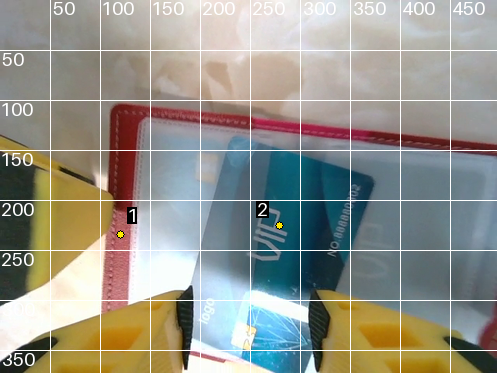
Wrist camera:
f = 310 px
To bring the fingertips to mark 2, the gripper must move 0.011 m to the right, 0.010 m up and 0.029 m forward.
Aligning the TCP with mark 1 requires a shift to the left.
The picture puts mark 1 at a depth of 0.132 m.
